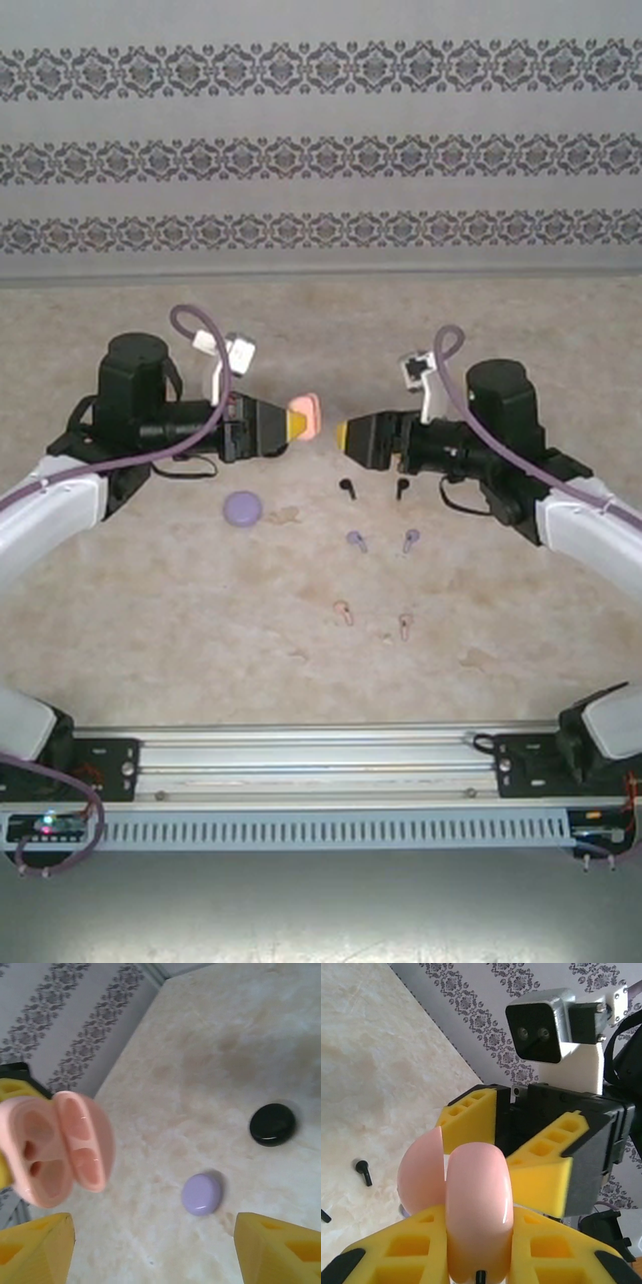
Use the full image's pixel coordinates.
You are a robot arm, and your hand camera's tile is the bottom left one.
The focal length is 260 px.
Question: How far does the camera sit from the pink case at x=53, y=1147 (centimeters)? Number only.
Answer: 10.9

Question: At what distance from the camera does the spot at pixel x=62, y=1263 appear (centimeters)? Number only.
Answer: 8.3

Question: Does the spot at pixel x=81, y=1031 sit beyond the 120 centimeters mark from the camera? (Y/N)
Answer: N.

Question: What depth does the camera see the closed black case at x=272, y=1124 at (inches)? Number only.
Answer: 11.0

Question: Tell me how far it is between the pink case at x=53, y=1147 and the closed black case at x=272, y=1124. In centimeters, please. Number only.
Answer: 23.5

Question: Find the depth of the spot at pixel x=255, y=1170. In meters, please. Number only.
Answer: 0.288

